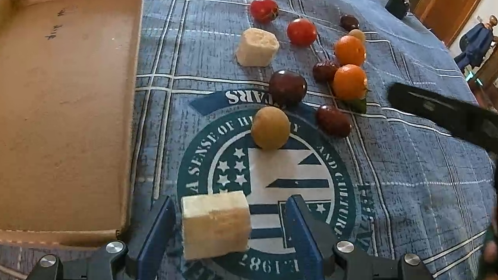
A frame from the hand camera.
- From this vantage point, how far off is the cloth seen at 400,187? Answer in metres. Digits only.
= 0.161
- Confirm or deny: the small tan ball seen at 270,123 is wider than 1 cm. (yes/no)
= Yes.
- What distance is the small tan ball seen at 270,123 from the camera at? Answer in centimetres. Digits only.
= 14.8
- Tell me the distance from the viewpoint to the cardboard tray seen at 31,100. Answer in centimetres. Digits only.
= 13.7
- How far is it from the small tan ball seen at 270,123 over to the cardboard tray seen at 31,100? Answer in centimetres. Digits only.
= 17.9
